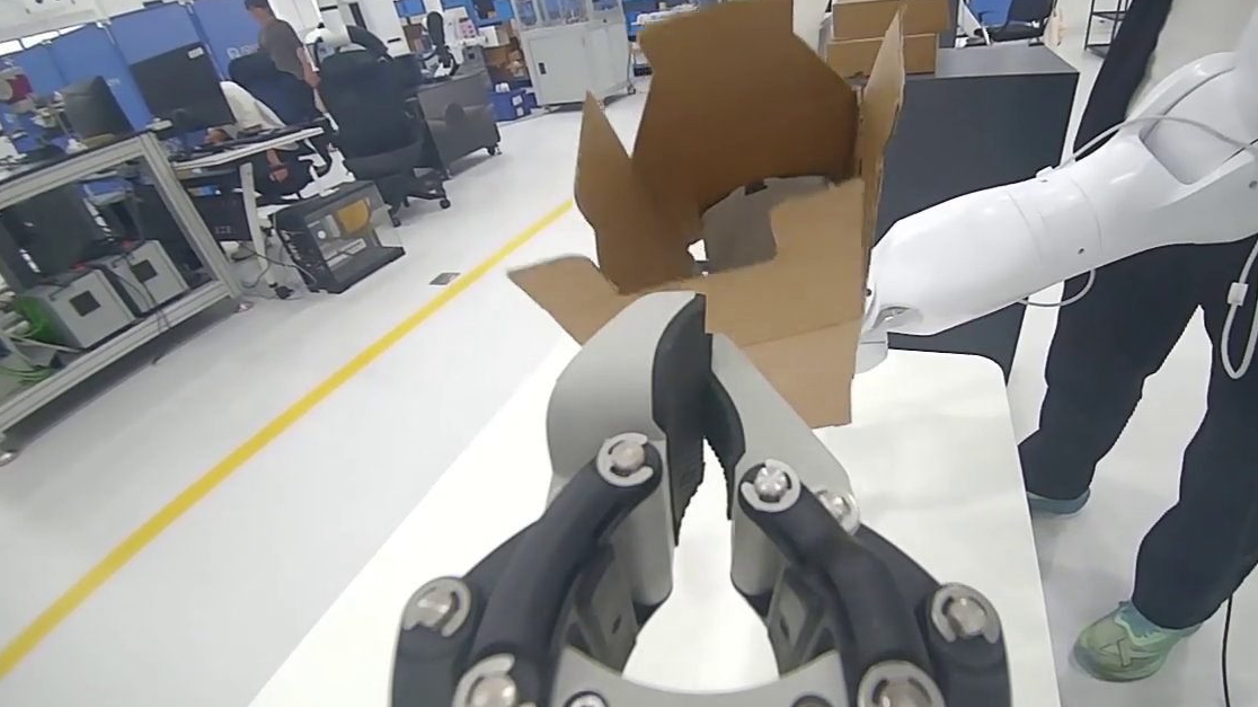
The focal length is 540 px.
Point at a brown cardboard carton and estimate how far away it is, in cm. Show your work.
Location: (859, 16)
Endpoints: (833, 18), (948, 7)
Apparent size = √((948 - 833)² + (18 - 7)²) = 116 px
True size ≈ 21.0 cm
Distance = focal length · true size / apparent size = 540 · 21.0 / 116 = 97.8 cm
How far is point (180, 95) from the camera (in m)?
2.252
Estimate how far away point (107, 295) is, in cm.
213.4
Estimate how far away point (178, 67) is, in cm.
220.0
